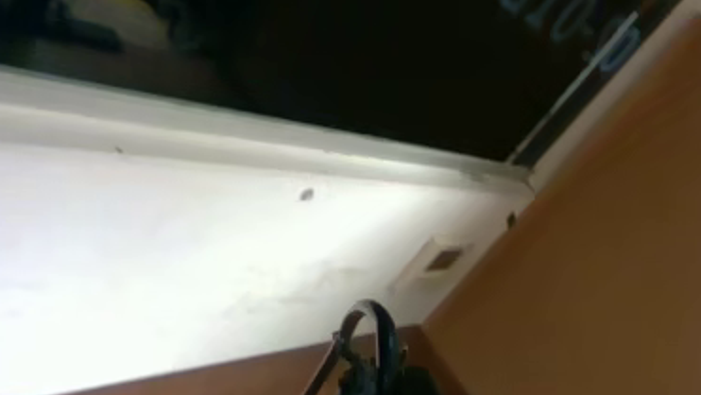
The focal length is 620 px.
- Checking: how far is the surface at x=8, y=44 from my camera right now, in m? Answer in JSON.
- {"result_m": 0.470}
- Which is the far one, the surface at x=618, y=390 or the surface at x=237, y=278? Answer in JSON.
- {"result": "surface at x=618, y=390"}
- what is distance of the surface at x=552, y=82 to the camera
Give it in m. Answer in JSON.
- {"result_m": 0.949}
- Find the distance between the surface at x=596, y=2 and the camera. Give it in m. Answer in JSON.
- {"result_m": 0.841}
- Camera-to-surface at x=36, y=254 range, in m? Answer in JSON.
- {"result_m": 0.559}
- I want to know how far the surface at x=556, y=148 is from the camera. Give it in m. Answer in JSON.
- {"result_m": 1.115}
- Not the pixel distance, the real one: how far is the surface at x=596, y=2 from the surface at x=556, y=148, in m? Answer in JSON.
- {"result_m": 0.334}
